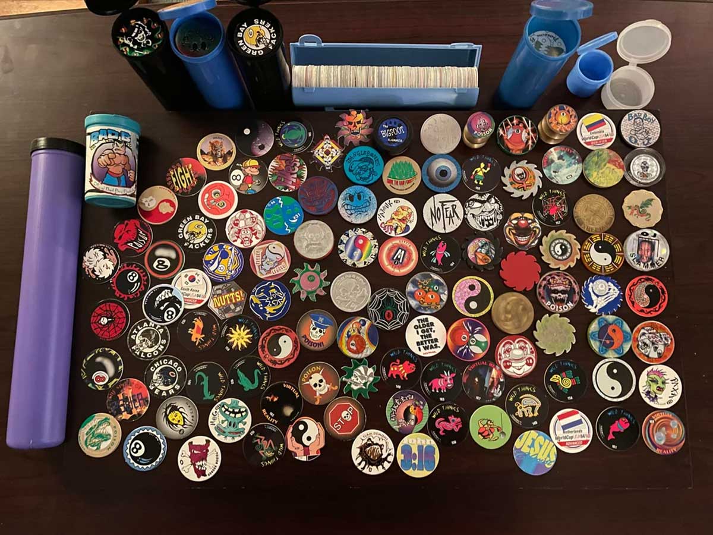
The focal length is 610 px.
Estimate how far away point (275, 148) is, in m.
0.582
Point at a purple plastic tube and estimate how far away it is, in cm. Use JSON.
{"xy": [46, 298], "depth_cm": 54.1}
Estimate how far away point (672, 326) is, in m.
0.565
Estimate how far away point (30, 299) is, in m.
0.540
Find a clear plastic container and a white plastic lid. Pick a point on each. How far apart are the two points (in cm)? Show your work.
Clear plastic container: pixel (631, 74), depth ≈ 62.0 cm
White plastic lid: pixel (644, 41), depth ≈ 61.8 cm
Offset across the image ≈ 3.5 cm
Depth offset = 62.0 − 61.8 = 0.2 cm
Total distance = √(offset across the image² + depth offset²) = √(3.5² + 0.2²) = 3.5 cm
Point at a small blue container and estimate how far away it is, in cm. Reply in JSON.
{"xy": [385, 57], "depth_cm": 58.9}
